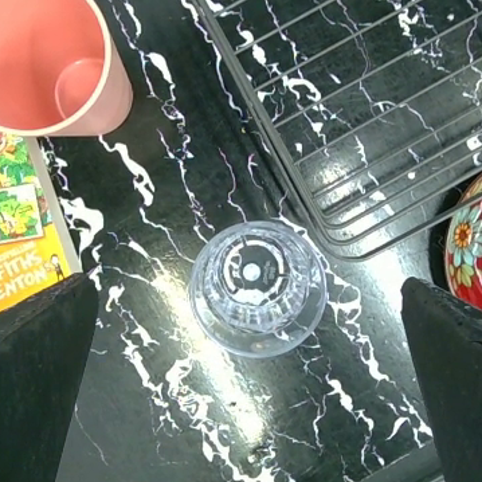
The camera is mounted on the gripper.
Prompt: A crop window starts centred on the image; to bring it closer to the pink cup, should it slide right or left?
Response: left

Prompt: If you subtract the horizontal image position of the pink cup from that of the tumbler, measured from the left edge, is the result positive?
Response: yes

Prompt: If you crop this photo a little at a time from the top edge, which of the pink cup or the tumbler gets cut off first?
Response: the pink cup

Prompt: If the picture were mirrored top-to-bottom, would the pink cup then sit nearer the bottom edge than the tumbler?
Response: yes

